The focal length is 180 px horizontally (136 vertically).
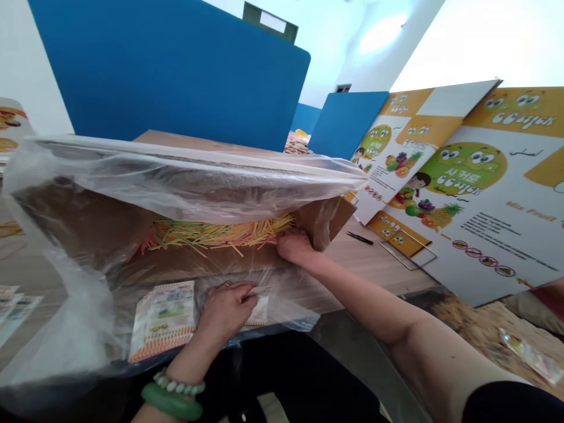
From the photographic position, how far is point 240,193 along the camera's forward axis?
0.606 ft

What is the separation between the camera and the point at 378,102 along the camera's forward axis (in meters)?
1.038

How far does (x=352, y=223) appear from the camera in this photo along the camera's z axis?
2.563 ft

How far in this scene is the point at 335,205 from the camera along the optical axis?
0.369 metres

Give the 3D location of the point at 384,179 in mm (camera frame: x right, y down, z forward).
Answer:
(393, -161, 682)

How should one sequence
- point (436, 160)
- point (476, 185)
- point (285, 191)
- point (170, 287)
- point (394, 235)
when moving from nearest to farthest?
point (285, 191) → point (170, 287) → point (476, 185) → point (436, 160) → point (394, 235)

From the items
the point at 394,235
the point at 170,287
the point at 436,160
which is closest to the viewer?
the point at 170,287

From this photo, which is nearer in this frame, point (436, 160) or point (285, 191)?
point (285, 191)

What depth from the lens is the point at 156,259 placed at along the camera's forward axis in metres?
0.383

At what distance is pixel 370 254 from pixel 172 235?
583 mm

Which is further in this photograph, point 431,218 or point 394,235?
point 394,235

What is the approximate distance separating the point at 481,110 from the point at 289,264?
0.703 metres

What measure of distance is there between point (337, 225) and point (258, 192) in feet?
0.754

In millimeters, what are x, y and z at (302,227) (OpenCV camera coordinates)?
(56, 57, 489)

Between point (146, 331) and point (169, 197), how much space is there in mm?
295

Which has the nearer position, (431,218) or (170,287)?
(170,287)

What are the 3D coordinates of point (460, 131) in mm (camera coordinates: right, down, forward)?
(482, -287, 471)

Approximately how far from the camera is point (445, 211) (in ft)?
1.722

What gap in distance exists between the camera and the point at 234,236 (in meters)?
0.494

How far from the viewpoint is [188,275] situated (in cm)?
36.8

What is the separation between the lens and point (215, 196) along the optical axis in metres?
0.177

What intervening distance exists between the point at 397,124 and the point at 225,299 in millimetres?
893

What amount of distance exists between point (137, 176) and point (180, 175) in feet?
0.102
